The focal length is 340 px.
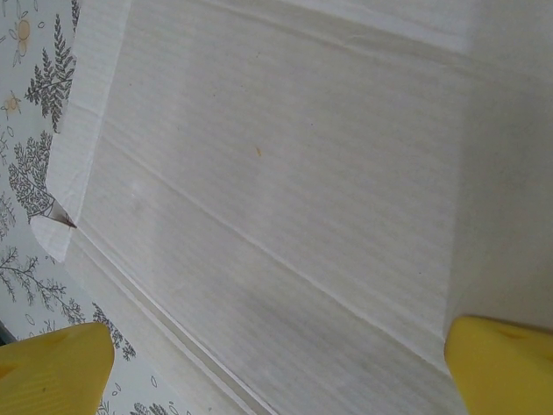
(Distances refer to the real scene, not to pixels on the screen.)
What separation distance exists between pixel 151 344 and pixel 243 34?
13.8 centimetres

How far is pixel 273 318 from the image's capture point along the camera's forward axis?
122 millimetres

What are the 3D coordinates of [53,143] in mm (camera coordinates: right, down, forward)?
(-124, -36, 189)

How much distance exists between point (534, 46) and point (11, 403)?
0.432 feet

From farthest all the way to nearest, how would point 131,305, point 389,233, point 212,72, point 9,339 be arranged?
point 9,339, point 131,305, point 212,72, point 389,233

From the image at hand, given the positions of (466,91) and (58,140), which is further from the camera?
(58,140)

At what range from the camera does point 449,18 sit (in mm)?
88

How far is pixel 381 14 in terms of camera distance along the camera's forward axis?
96 mm

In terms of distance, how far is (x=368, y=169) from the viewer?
10.2cm

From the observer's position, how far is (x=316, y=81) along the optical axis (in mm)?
108

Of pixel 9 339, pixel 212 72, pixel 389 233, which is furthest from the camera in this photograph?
pixel 9 339

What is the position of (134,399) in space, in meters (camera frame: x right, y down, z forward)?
(-0.070, 0.095, 0.168)

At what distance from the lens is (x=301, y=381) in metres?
0.119

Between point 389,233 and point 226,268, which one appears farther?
point 226,268

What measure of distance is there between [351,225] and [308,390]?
60 mm

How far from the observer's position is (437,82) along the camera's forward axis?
3.56 inches

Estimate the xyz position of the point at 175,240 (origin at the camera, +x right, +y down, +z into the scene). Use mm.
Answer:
(-43, 14, 145)

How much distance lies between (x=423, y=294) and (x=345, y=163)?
4.4 centimetres

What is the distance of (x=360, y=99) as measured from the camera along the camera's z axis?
101 mm

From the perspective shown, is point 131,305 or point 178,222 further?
point 131,305

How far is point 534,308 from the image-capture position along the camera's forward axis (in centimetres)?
8.3

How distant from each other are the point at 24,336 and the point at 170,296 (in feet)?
0.491
